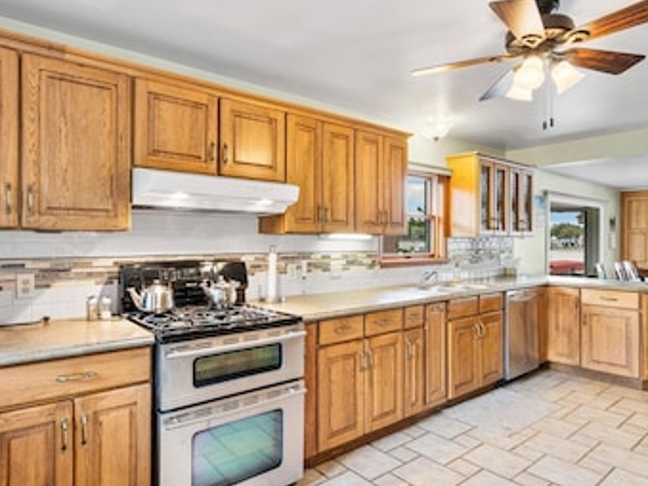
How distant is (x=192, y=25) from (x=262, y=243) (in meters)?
1.44

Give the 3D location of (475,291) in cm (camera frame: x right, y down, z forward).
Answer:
(118, 38, 380)

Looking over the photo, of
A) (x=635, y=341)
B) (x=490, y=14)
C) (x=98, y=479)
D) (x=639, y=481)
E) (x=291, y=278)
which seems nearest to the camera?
(x=98, y=479)

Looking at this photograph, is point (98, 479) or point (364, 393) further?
point (364, 393)

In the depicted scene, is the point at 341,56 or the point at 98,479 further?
the point at 341,56

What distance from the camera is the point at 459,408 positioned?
3.68m

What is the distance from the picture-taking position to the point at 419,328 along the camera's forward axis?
10.8 feet

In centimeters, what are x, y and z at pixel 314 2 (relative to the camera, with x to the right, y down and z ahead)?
(-5, -111, 213)

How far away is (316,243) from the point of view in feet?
11.7

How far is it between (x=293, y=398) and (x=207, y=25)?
1961 millimetres

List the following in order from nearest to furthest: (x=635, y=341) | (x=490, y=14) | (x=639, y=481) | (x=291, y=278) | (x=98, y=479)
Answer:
(x=98, y=479)
(x=490, y=14)
(x=639, y=481)
(x=291, y=278)
(x=635, y=341)

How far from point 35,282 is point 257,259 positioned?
4.39ft

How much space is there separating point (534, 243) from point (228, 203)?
171 inches

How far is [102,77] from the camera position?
7.04 ft

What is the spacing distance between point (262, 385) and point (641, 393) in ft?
11.6

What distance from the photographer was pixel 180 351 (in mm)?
2013

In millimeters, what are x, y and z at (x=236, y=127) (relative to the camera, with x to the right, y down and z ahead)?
(-515, -667, 2646)

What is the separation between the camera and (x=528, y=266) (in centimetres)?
568

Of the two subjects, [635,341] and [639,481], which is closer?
[639,481]

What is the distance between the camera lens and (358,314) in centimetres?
287

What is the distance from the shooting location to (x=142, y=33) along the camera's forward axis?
2386 mm

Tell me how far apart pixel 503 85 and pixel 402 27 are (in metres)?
0.69

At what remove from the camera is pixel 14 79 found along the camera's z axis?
1906 mm
